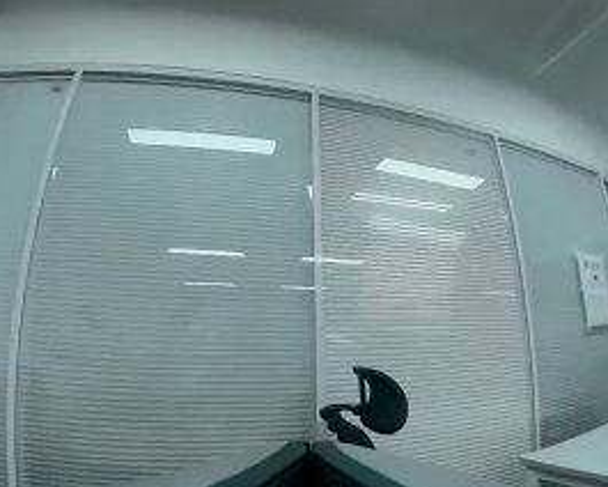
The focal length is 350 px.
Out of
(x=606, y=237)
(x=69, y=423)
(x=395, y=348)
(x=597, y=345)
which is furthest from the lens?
(x=606, y=237)

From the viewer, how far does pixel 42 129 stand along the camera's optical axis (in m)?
1.218

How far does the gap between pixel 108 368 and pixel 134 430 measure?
0.714 ft

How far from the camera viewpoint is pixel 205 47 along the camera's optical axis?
149.8cm

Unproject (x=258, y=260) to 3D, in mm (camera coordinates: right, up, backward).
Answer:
(-165, -60, -1240)

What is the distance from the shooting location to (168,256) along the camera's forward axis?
3.859 ft

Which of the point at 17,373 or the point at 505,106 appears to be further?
the point at 505,106

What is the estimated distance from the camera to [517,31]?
7.053 ft

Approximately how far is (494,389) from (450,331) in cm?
33.2

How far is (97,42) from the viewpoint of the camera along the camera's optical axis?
138.7 cm

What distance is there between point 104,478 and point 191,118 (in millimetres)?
1361

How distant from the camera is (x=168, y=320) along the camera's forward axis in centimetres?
110.6

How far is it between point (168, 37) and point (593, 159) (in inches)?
107.22

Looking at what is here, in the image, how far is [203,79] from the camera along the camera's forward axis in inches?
56.03

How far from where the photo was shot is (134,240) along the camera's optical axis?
45.93 inches

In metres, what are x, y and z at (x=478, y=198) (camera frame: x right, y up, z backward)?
(0.841, 0.229, -1.578)

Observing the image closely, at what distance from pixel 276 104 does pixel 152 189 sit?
2.109ft

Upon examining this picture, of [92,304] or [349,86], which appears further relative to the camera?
[349,86]

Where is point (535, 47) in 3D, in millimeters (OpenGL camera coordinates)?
(1741, 1544, -2205)

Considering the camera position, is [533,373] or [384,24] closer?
[533,373]

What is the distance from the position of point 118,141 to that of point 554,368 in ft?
7.146

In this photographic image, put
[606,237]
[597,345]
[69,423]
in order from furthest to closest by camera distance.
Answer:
[606,237] → [597,345] → [69,423]

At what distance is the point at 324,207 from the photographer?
136.2 centimetres
